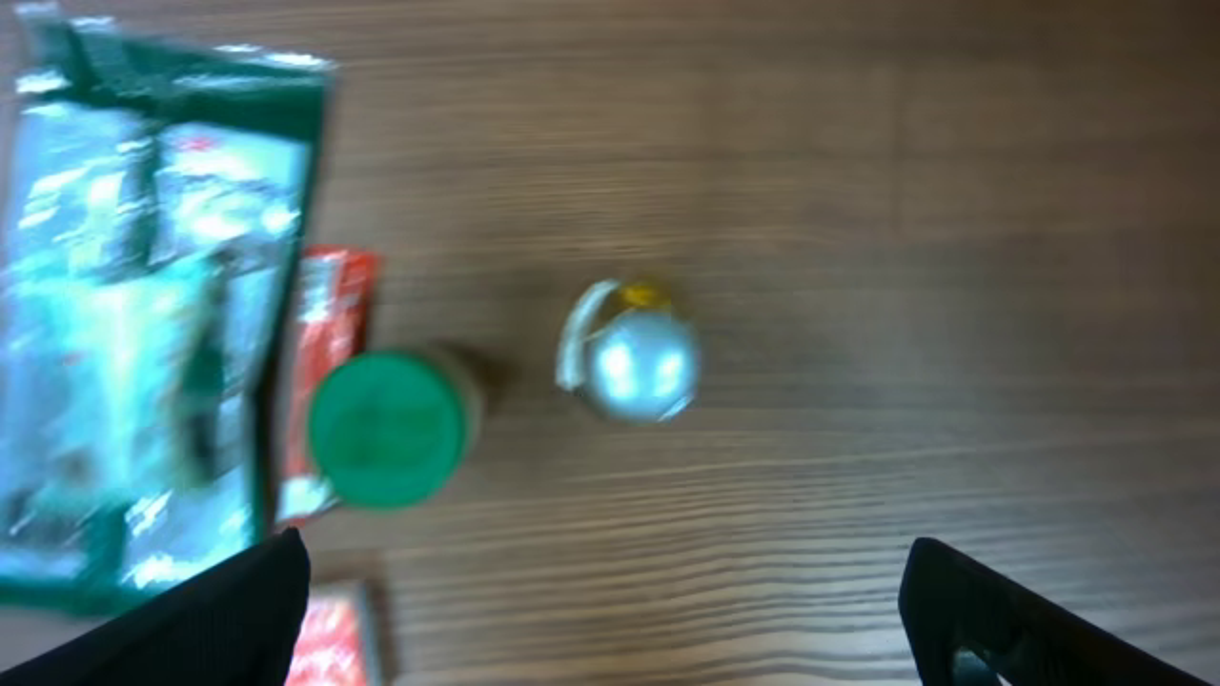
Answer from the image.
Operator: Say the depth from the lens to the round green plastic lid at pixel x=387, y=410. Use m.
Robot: It's 0.252 m away.
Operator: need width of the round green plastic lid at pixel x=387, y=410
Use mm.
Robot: I'd put it at 63 mm.
